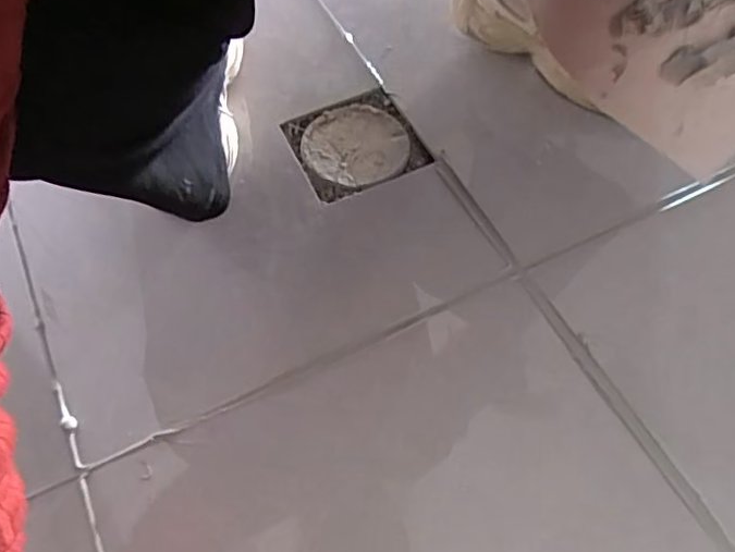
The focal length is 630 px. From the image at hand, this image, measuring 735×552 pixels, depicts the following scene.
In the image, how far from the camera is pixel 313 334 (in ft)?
1.75

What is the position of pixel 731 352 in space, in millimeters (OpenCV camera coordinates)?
(303, 64, 529)

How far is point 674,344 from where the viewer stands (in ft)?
1.74

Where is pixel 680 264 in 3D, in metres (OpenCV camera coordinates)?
(0.282, -0.011, 0.573)

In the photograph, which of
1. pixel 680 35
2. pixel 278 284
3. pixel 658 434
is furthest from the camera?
pixel 278 284

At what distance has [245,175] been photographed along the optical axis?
619mm

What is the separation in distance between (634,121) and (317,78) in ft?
1.38

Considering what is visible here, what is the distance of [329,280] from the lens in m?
0.56

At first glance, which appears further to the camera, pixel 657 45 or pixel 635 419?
pixel 635 419

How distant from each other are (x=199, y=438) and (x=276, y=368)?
0.08 m

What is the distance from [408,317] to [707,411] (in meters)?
0.25

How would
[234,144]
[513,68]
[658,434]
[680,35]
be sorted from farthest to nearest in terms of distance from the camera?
[513,68] → [234,144] → [658,434] → [680,35]

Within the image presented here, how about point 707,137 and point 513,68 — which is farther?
point 513,68

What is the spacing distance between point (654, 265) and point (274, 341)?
34.7 cm

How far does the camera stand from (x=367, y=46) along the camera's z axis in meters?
0.71

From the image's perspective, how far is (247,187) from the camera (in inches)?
24.03

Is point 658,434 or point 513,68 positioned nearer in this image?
point 658,434

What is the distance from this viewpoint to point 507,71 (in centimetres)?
69.7

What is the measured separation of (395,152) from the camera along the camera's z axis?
0.64m

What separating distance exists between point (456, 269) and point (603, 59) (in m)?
0.26

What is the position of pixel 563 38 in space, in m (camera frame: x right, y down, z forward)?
(0.112, -0.136, 0.360)

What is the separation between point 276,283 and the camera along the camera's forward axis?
55.4cm

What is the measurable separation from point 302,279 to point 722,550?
0.38 meters
